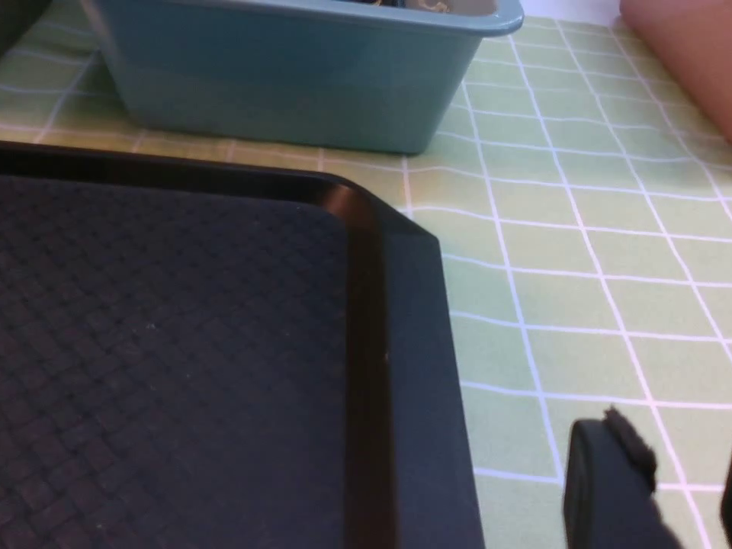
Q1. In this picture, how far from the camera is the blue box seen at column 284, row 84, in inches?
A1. 14.4 in from the camera.

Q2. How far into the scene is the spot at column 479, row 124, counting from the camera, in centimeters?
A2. That's 45.3 cm.

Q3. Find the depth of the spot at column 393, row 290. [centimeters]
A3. Roughly 28.6 cm from the viewpoint.

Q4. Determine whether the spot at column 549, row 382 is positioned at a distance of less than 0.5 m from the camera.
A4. yes

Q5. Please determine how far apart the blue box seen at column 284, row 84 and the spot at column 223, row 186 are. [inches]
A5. I get 2.5 in.

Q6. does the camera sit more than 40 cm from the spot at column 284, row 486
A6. no

